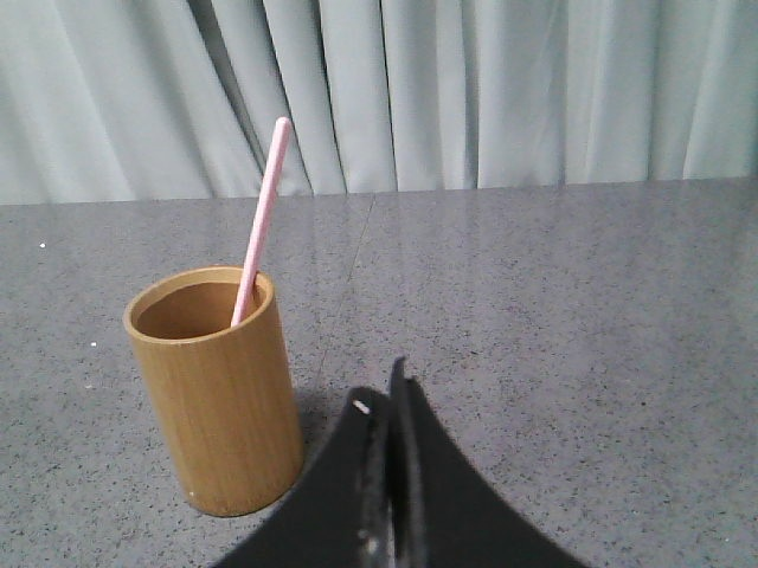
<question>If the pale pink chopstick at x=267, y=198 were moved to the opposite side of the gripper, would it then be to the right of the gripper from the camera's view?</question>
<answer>Yes</answer>
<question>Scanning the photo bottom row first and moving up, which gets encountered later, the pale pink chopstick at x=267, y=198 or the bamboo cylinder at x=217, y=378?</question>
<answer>The pale pink chopstick</answer>
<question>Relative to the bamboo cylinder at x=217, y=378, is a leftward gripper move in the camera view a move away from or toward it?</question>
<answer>Toward</answer>
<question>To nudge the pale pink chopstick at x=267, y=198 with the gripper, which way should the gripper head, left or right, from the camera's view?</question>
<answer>Left</answer>
